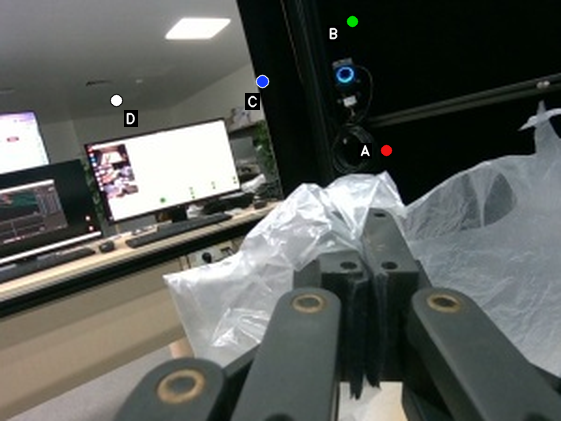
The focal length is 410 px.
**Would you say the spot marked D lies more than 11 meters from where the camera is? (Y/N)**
N

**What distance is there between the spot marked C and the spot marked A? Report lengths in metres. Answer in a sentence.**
The segment joining the spot marked C and the spot marked A has a length of 0.48 meters.

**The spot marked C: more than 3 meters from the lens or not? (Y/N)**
N

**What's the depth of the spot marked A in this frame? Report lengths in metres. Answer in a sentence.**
The depth at the spot marked A is 1.33 meters.

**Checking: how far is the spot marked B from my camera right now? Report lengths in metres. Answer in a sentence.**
The camera sees the spot marked B at a depth of 1.30 meters.

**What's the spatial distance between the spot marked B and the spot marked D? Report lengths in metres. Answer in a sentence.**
As the crow flies, the spot marked B to the spot marked D is 5.20 meters.

